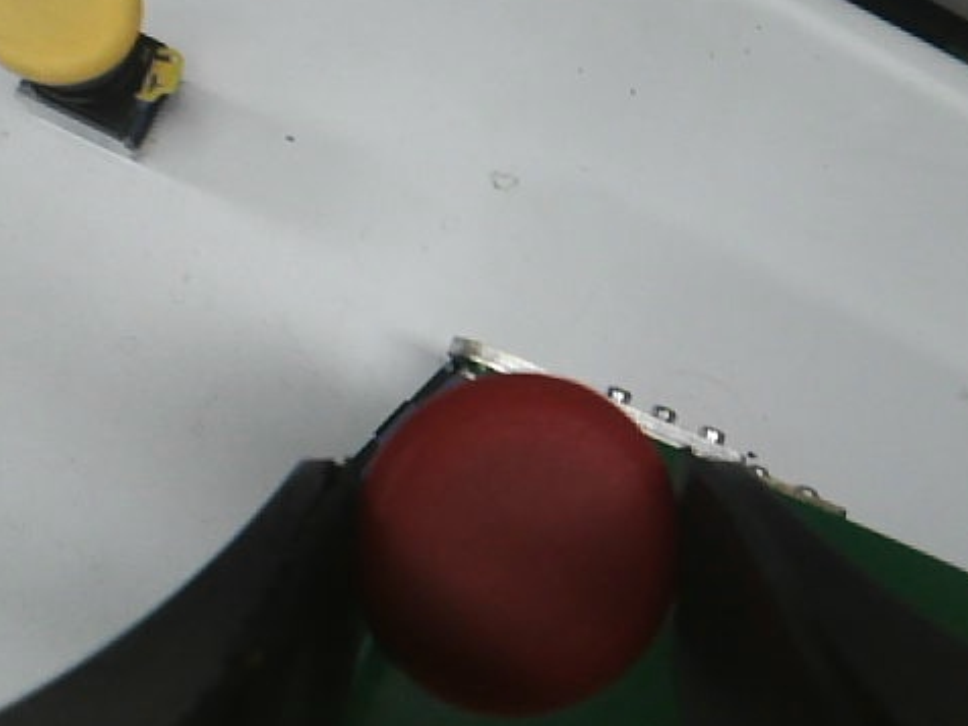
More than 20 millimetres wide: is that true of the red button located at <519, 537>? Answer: Yes
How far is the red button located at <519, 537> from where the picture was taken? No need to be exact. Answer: 11 centimetres
